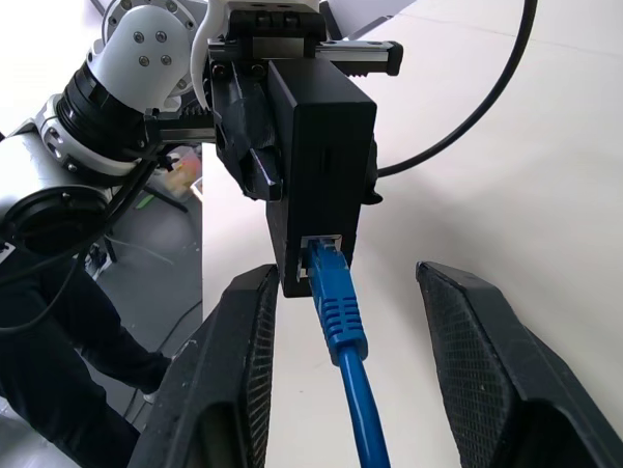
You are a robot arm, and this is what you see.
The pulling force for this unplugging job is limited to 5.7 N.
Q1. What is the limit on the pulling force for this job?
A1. The pulling force is limited to 5.7 N.

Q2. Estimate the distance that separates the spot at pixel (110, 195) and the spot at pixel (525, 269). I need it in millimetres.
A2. Best guess: 257 mm.

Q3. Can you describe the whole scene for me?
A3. A white robot arm holds a black box over a pale surface, and a blue cable is plugged into the box. Two dark, textured gripper fingers reach in from the bottom of the view. On the left, someone's legs in dark trousers can be seen above a grey floor.

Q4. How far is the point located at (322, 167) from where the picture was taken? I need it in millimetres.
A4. Roughly 99 mm.

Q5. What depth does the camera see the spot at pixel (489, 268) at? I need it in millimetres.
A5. I'd say 230 mm.

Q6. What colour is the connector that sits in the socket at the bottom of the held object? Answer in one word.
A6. Blue

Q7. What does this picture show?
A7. It shows a robot gripper's view of a blue network cable plugged into a black box that is held by another robot arm.

